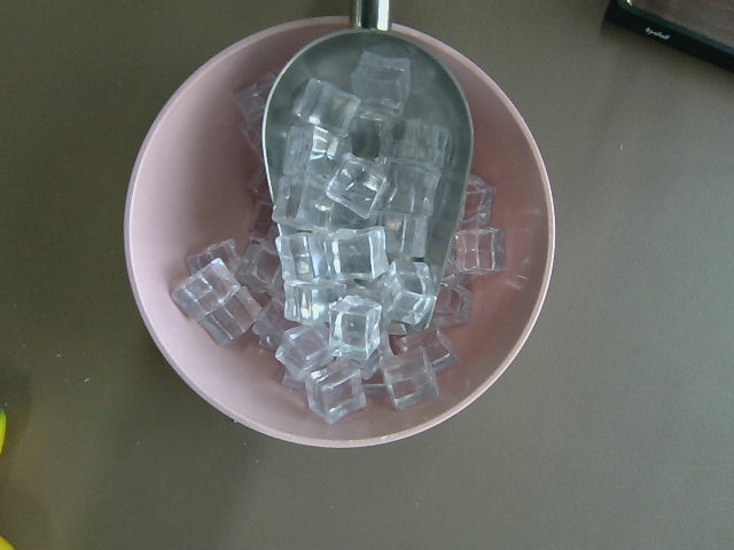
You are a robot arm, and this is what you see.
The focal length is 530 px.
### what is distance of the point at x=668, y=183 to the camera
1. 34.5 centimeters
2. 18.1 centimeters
1

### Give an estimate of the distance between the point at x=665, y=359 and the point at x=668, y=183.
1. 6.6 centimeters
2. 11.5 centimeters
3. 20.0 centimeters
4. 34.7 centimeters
2

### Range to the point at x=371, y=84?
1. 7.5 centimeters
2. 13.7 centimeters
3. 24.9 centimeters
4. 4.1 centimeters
3

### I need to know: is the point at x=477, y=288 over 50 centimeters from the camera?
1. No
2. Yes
1

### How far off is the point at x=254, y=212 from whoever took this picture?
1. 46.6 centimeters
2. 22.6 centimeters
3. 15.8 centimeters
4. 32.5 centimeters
4

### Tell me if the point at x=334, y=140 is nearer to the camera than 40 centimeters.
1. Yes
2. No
1

